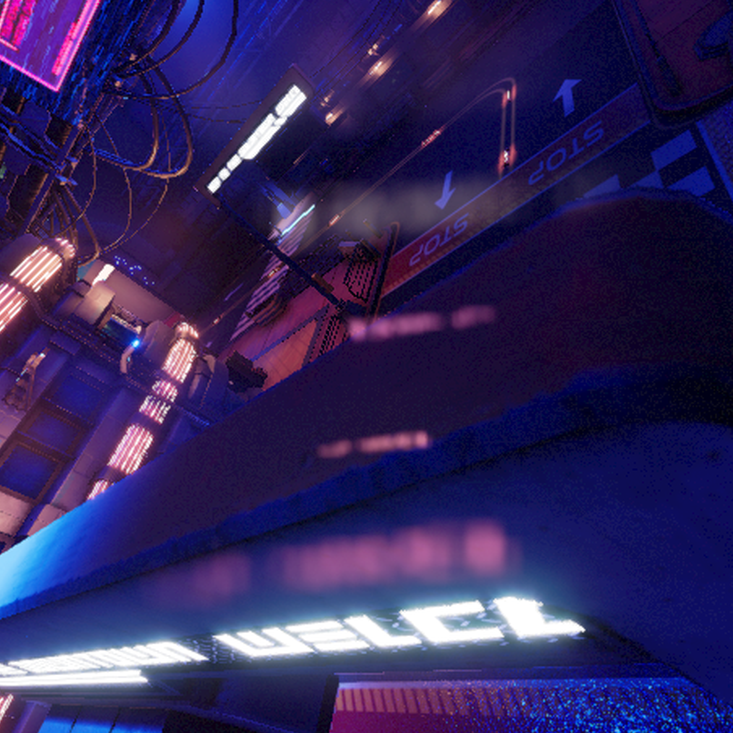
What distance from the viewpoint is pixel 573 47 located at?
828 inches

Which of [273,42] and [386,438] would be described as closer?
[386,438]

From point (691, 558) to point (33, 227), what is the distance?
26.1m

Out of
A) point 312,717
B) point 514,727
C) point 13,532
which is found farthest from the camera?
point 13,532

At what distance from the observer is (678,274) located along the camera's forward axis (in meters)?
0.39

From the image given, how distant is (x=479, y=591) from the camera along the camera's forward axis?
0.60m

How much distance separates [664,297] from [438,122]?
31627 millimetres

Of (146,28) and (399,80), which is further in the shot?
(399,80)

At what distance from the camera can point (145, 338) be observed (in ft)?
61.4

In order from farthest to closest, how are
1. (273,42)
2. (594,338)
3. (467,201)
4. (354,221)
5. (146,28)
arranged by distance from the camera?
(273,42) → (354,221) → (467,201) → (146,28) → (594,338)

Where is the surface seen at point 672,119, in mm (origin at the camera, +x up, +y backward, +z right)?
(6362, -13333, 7934)

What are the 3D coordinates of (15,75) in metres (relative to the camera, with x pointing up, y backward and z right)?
(8.44, -16.20, -10.18)

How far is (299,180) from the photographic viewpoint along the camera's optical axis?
4400 centimetres

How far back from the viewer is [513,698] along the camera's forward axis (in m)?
7.59

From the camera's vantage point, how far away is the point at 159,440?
16742 mm

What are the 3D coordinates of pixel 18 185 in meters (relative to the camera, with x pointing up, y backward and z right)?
(6.74, -20.69, -13.01)

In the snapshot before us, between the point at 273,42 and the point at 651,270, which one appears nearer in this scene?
the point at 651,270

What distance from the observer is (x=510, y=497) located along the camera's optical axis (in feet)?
1.40

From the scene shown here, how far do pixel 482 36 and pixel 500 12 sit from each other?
1817mm

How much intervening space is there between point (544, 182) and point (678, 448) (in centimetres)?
1785

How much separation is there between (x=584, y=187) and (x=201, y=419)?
13.9m

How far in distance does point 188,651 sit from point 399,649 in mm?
733

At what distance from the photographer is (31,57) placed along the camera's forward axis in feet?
51.7
